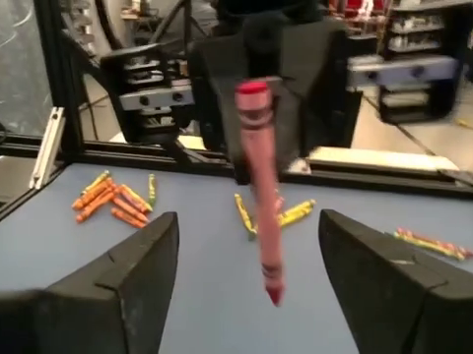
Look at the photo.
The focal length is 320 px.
How much distance separates the camera from the red crayon at (x=260, y=187)? Answer in a sentence. In this image, the depth of the red crayon at (x=260, y=187) is roughly 10.3cm.
Sideways move to line up with the red crayon at (x=260, y=187), please. Answer in a sentence. The sideways correction needed to align the end effector with the red crayon at (x=260, y=187) is 0.3cm to the right.
In the wrist cam, what up/down offset separates the end effector's pointing axis from the red crayon at (x=260, y=187)? Answer in a sentence. The up/down offset of the red crayon at (x=260, y=187) from the tool axis, in the gripper frame, is 1.6cm up.
